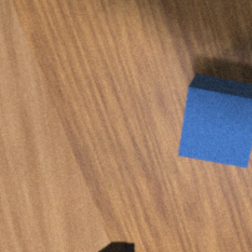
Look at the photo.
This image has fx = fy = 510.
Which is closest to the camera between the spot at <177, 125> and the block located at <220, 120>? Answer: block located at <220, 120>
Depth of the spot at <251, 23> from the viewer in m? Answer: 0.243
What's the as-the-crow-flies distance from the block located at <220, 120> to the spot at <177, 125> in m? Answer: 0.042
